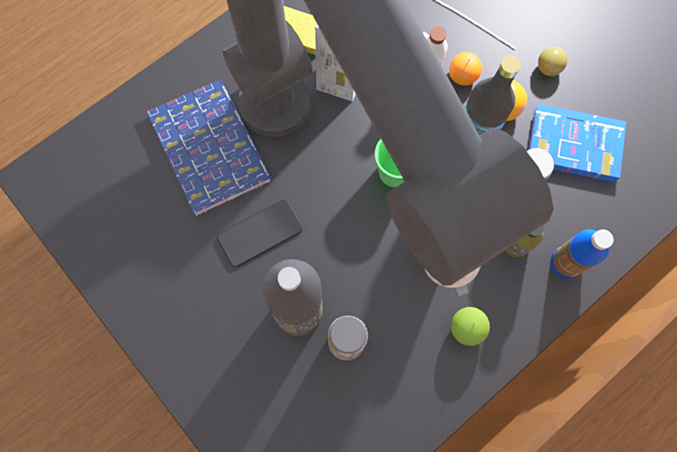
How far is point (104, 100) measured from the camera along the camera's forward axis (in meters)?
1.327

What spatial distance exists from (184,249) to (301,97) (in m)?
0.367

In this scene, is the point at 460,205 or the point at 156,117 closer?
the point at 460,205

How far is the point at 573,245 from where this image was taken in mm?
1133

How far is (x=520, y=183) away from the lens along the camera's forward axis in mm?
604

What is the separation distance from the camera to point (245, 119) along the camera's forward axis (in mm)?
1286

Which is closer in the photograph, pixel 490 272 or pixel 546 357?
pixel 490 272

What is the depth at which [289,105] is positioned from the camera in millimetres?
1275

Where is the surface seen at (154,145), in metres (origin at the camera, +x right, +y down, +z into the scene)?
(-0.359, -0.156, 1.302)

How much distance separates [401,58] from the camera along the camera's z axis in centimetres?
59.9

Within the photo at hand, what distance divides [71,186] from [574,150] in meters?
0.967

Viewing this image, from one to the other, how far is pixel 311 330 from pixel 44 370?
1050mm

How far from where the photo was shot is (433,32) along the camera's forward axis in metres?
1.216

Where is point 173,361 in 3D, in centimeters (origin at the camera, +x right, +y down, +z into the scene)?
(-29.3, 24.1, 119.1)

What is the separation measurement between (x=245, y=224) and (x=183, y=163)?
0.170 m

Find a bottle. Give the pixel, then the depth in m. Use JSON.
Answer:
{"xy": [294, 296], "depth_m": 0.947}

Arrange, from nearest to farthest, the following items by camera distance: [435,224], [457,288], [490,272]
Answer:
[435,224] < [457,288] < [490,272]

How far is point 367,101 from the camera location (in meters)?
0.625
